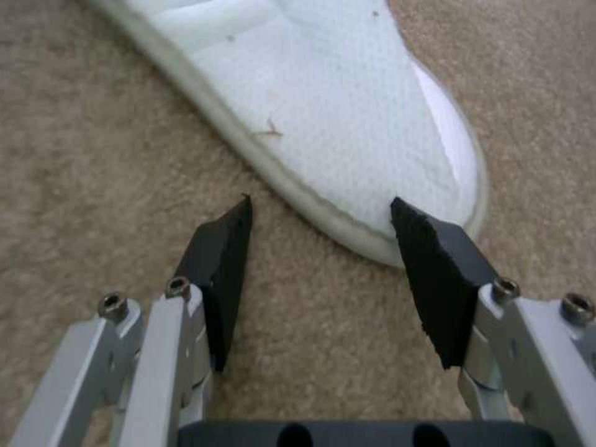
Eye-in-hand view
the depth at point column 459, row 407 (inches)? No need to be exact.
5 in.
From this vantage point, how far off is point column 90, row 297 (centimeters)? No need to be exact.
Estimated at 10 cm.
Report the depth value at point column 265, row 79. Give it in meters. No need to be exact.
Depth: 0.14 m.
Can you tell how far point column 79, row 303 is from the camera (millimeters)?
Approximately 100 mm.
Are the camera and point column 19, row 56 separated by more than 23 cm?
No.
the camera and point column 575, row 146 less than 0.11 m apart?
No.
